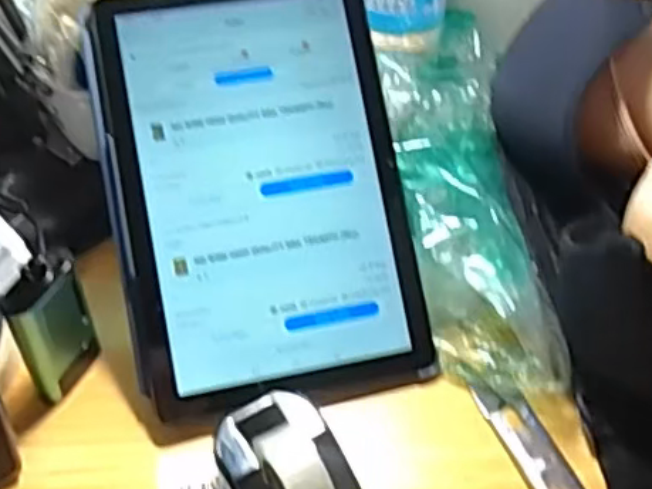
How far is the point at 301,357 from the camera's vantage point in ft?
1.460

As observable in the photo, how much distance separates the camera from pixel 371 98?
46.3 cm

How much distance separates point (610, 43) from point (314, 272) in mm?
210

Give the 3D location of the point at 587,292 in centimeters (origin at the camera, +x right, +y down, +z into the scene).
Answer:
(12.6, 2.2, 40.7)

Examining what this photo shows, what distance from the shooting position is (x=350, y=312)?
17.78 inches

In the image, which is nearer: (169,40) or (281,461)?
(281,461)

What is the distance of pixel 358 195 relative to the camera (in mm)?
457

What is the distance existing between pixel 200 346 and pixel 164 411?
1.54 inches

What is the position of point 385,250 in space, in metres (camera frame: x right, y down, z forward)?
(0.032, 0.003, 0.459)

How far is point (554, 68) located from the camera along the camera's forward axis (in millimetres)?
470

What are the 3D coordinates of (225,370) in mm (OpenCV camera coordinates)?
(-56, 67, 435)

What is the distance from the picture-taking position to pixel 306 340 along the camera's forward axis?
445mm

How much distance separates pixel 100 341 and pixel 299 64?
0.200m

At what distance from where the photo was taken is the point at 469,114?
0.518 m

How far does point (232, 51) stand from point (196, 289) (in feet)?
0.442

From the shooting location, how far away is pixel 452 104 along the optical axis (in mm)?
512

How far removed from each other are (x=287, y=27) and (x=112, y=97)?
10.7 cm

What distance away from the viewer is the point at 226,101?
17.46 inches

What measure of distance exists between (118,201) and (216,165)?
57 mm
